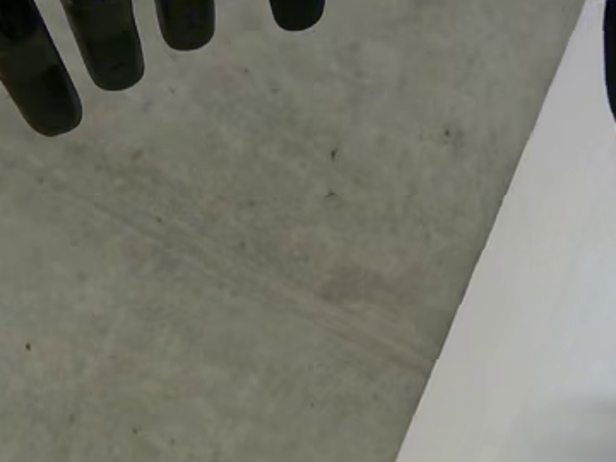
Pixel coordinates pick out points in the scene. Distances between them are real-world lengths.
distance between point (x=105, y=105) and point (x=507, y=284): 370 mm
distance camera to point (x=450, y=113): 661 mm
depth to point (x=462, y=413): 495 mm
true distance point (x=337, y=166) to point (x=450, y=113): 130 mm
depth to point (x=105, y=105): 587 mm
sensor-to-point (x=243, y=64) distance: 624 mm
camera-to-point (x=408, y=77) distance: 659 mm
